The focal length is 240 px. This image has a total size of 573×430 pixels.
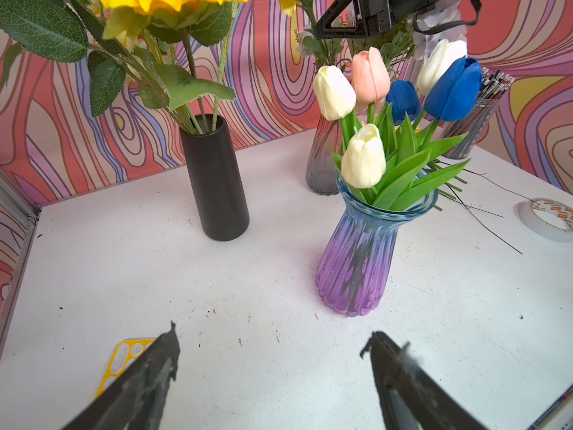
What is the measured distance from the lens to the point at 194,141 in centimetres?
33.4

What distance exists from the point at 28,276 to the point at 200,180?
375 mm

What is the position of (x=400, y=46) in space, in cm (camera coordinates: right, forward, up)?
(16.3, 35.5, 22.9)

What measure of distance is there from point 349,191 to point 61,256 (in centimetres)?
55.0

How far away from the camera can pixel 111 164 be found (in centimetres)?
57.5

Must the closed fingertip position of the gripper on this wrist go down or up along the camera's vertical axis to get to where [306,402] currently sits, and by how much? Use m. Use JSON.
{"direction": "down", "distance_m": 0.174}

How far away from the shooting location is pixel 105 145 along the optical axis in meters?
0.55

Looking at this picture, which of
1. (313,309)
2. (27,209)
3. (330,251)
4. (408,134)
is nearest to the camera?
(408,134)

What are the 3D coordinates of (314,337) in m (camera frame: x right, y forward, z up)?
(0.040, 0.361, -0.170)

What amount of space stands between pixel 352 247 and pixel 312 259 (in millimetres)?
161

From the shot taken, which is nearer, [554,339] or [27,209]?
[554,339]

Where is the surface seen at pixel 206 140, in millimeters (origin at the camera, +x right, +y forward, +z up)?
(-115, 336, 100)

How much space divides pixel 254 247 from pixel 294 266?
0.09 metres

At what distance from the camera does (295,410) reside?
30.4 cm

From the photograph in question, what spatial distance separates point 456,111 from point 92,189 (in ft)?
2.44

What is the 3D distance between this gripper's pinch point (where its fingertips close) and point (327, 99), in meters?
0.20

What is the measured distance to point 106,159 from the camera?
566 millimetres

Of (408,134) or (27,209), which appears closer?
(408,134)

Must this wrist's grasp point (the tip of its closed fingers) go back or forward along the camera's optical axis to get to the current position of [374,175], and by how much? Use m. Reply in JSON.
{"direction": "forward", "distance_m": 0.093}

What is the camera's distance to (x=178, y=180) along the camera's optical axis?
0.60 meters

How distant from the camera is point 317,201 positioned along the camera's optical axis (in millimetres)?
552

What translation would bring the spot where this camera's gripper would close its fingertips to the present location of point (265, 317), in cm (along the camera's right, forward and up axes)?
(-2.7, 28.1, -10.1)

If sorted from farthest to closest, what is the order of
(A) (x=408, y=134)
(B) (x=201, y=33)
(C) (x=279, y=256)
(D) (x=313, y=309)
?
(C) (x=279, y=256)
(D) (x=313, y=309)
(A) (x=408, y=134)
(B) (x=201, y=33)

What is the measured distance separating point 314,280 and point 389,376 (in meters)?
0.34

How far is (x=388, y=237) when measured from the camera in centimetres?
27.9

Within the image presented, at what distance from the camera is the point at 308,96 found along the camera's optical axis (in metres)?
0.74

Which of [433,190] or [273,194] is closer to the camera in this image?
[433,190]
